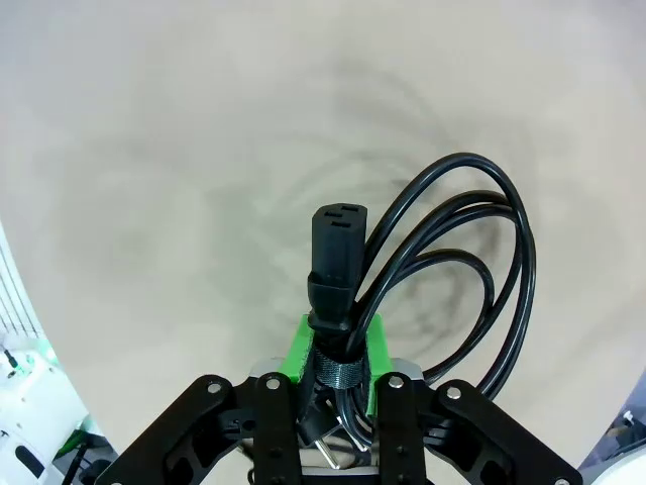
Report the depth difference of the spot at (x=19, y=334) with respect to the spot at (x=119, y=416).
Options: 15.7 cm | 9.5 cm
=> 15.7 cm
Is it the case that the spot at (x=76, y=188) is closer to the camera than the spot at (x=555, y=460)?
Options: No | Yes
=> No
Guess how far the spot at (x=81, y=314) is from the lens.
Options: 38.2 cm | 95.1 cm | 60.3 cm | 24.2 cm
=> 24.2 cm
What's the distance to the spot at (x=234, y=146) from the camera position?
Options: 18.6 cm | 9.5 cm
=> 18.6 cm
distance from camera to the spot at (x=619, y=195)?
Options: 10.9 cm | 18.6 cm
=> 18.6 cm
